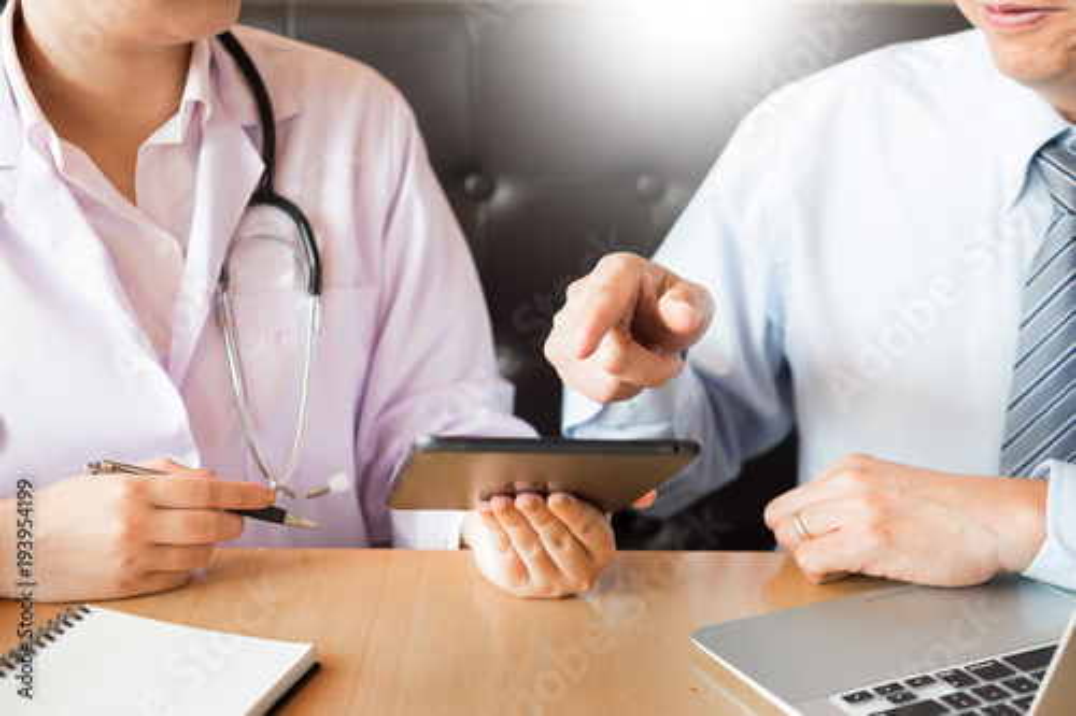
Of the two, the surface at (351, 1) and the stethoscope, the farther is the surface at (351, 1).
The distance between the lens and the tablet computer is 1.04 m.
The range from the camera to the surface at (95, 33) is 1.23 m.
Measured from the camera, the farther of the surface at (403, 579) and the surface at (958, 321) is the surface at (958, 321).
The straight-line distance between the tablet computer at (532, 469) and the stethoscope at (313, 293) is 0.35 m.
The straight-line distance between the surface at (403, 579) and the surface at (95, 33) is 0.45 m.
